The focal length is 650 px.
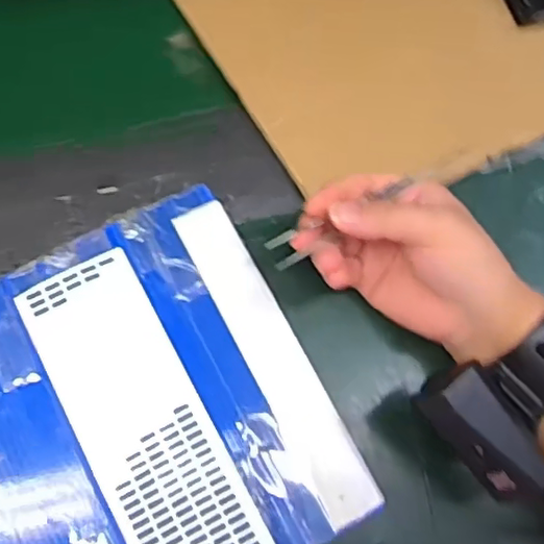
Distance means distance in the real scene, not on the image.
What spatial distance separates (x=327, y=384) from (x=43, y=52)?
0.49m

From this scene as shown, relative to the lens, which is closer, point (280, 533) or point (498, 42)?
point (280, 533)

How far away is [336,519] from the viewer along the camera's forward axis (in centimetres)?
34.2

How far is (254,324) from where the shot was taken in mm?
367

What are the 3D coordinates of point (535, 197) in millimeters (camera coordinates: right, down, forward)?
(167, -47, 427)

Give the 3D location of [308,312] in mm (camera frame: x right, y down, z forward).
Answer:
(21, 24, 386)

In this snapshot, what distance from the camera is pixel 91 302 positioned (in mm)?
355

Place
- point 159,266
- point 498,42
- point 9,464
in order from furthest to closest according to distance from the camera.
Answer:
1. point 498,42
2. point 159,266
3. point 9,464

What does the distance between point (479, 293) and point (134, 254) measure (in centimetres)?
18.7

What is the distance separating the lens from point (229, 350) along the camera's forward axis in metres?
0.36

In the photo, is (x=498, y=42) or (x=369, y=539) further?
(x=498, y=42)

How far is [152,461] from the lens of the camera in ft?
1.10

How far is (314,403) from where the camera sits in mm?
360

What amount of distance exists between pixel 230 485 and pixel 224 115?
8.82 inches

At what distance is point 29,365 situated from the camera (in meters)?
0.34

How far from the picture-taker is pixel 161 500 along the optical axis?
331mm

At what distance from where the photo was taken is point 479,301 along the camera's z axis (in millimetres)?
339

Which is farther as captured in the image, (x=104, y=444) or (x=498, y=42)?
(x=498, y=42)

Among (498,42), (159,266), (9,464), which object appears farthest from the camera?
(498,42)

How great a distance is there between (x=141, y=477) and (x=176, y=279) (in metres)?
0.11

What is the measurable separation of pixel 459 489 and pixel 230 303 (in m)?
0.17

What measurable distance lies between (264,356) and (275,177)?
0.368ft

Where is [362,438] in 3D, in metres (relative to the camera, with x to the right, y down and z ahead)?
(0.049, 0.092, 0.366)
